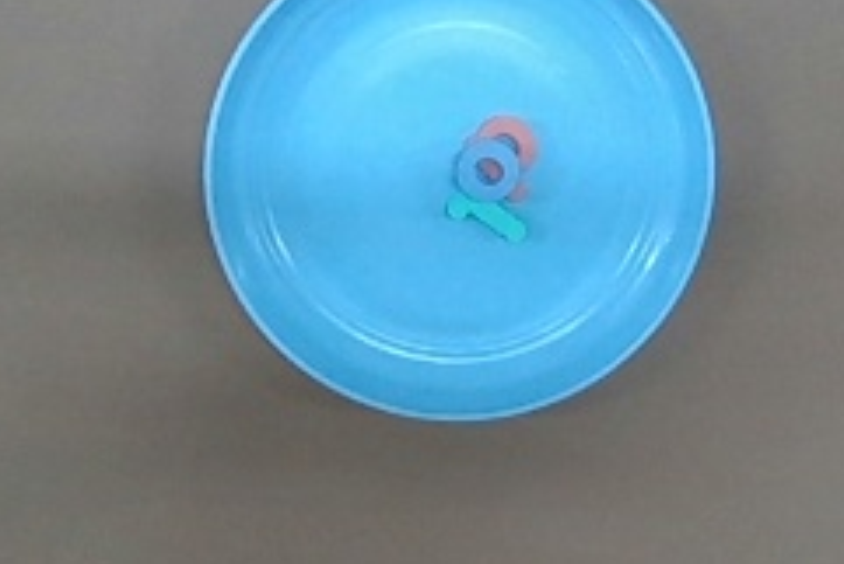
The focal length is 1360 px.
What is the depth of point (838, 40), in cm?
54.3
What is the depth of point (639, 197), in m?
0.547
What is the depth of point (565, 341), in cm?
55.5
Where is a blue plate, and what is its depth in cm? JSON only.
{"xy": [464, 141], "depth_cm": 54.4}
